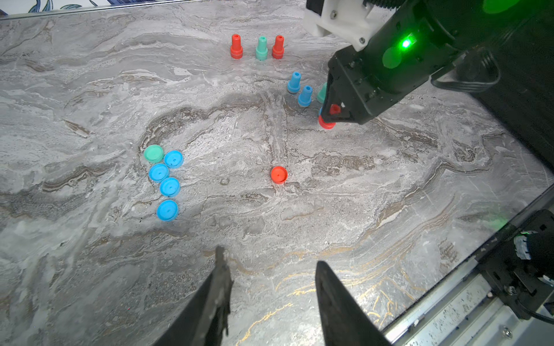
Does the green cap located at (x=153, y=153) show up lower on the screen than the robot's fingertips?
no
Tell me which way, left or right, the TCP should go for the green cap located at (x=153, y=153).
left
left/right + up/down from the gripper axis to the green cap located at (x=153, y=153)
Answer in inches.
left by 7.0 inches; down by 1.3 inches
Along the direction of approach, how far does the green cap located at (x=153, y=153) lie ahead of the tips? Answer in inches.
8.1 inches
